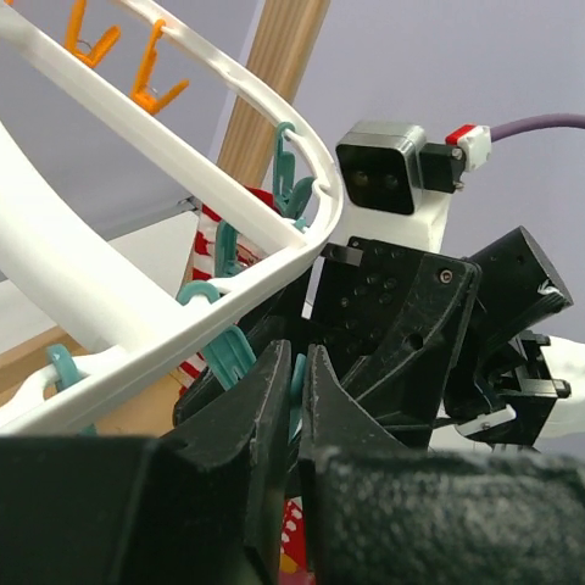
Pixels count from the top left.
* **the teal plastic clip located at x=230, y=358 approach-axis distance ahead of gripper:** 1.9 centimeters
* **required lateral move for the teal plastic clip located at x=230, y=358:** left
